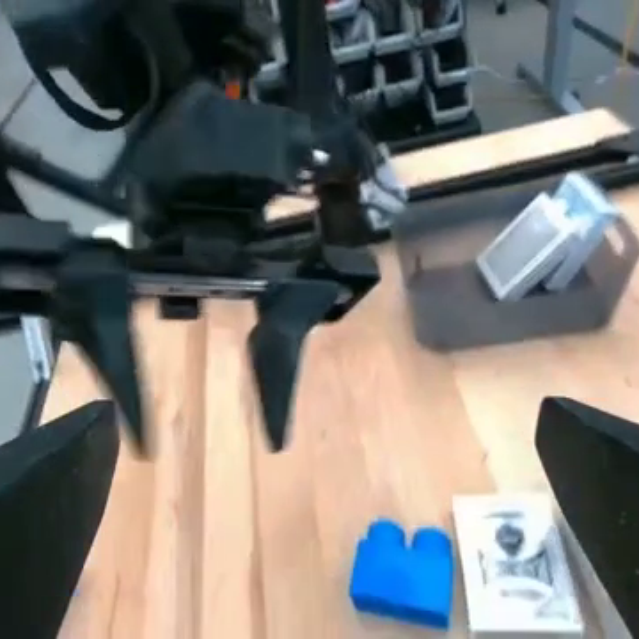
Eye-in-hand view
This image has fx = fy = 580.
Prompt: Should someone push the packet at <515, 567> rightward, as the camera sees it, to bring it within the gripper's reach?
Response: no

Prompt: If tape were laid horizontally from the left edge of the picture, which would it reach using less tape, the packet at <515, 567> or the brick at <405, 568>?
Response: the brick

